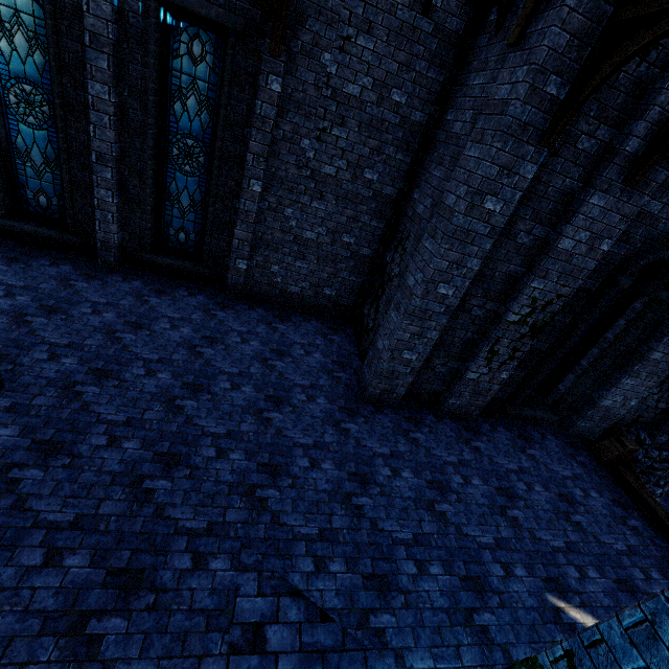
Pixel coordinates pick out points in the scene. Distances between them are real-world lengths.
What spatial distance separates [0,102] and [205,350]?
6344mm

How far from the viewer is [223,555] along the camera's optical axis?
4.11 meters

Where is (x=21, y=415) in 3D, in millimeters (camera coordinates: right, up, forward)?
(-4405, -1140, 4707)

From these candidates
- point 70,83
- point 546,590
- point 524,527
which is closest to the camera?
point 546,590

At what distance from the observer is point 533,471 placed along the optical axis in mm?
7137

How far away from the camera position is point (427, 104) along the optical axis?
7031 millimetres

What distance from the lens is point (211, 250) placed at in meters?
8.52

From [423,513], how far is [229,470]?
10.5 ft

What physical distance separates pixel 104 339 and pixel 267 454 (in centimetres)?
387

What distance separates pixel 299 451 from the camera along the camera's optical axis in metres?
5.69

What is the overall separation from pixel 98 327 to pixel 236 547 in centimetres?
498

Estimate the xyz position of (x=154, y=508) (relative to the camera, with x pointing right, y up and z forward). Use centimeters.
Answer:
(-231, -223, 429)

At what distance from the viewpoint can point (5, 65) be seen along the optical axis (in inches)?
251

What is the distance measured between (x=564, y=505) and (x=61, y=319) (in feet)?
34.4

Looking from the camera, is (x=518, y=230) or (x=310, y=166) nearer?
(x=518, y=230)

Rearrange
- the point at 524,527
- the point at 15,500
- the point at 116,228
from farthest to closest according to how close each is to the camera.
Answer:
the point at 116,228
the point at 524,527
the point at 15,500

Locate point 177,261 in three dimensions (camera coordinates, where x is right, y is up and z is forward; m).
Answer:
(-3.98, 1.84, 8.47)

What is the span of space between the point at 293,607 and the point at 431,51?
9.42 m

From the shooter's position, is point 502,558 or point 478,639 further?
point 502,558

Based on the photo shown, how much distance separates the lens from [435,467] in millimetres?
6355

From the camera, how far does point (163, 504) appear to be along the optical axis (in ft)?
14.3

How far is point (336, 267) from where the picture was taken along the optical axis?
8.91 m

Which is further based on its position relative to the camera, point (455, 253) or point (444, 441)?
point (444, 441)
